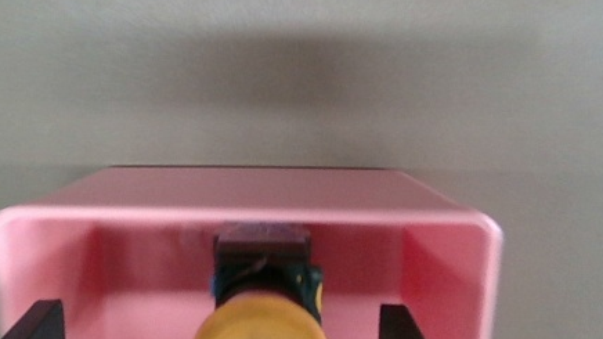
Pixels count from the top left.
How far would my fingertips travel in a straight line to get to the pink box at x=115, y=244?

~7.9 cm.

